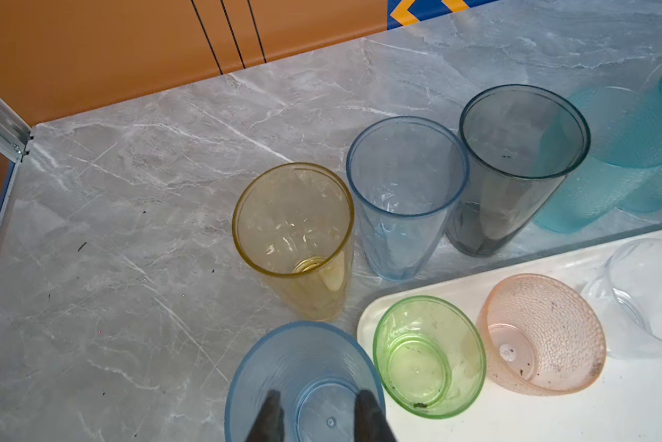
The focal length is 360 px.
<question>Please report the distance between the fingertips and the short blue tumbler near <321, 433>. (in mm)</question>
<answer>about 237 mm</answer>
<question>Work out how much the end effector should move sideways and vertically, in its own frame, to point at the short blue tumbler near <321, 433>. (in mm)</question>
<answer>4 mm to the right / 202 mm down</answer>
